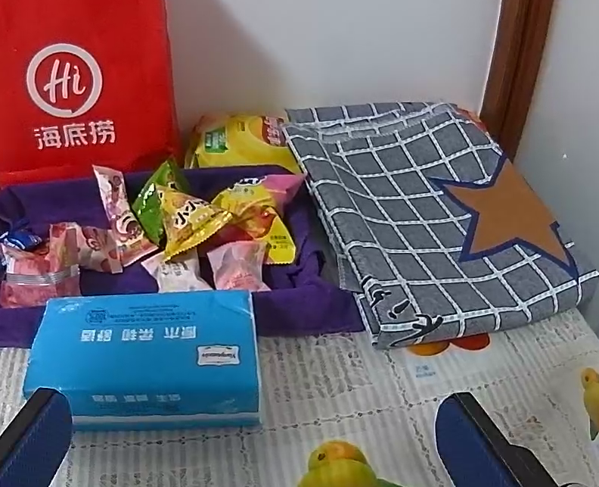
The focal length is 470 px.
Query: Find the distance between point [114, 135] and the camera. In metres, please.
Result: 0.465 metres
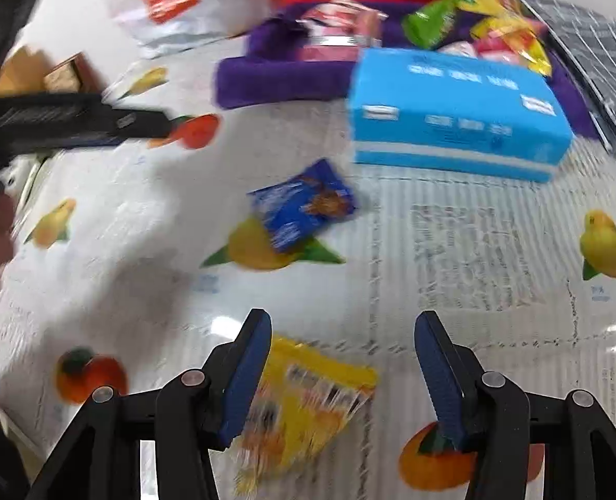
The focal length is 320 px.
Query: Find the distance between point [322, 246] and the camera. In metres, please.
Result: 0.195 metres
